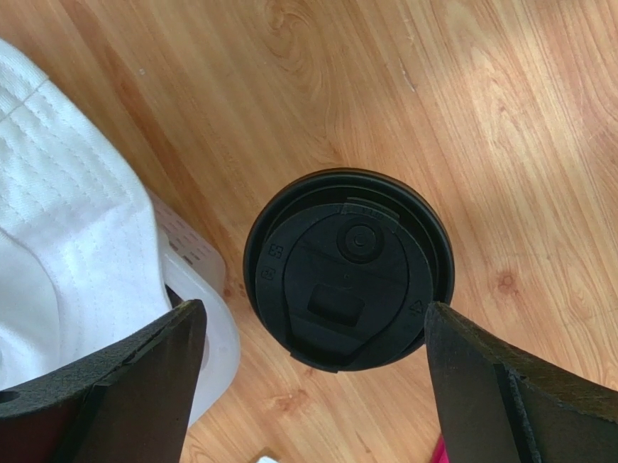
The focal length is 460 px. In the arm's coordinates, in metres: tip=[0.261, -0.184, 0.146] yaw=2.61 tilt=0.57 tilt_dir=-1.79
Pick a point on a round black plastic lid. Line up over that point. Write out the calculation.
Round black plastic lid: at (349, 266)
Where the gripper would land: (335, 279)
Error right in the picture ~ 0.005 m
Error up in the picture ~ 0.005 m
Picture right, in the arm's axes = (cos(yaw), sin(yaw)) = (cos(2.61), sin(2.61)) = (-0.862, 0.507)
Picture up, in the arm's axes = (-sin(yaw), cos(yaw)) = (-0.507, -0.862)
Move = error right * picture right + error up * picture up = 0.005 * (-0.862, 0.507) + 0.005 * (-0.507, -0.862) = (-0.007, -0.002) m
Target = tip + move = (0.261, -0.184) + (-0.007, -0.002) = (0.254, -0.186) m
Distance to move = sqrt((-0.007)**2 + (-0.002)**2) = 0.007 m
Lined up before moving (within 0.02 m)? 0.007 < 0.02, so yes
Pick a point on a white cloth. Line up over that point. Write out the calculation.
White cloth: at (11, 282)
Where the gripper would land: (335, 279)
Error right in the picture ~ -0.110 m
Error up in the picture ~ 0.005 m
Picture right, in the arm's axes = (cos(yaw), sin(yaw)) = (cos(2.61), sin(2.61)) = (-0.862, 0.507)
Picture up, in the arm's axes = (-sin(yaw), cos(yaw)) = (-0.507, -0.862)
Move = error right * picture right + error up * picture up = -0.110 * (-0.862, 0.507) + 0.005 * (-0.507, -0.862) = (0.092, -0.060) m
Target = tip + move = (0.261, -0.184) + (0.092, -0.060) = (0.353, -0.244) m
Distance to move = sqrt(0.092**2 + (-0.060)**2) = 0.110 m
Lined up before moving (within 0.02 m)? 0.110 >= 0.02, so no
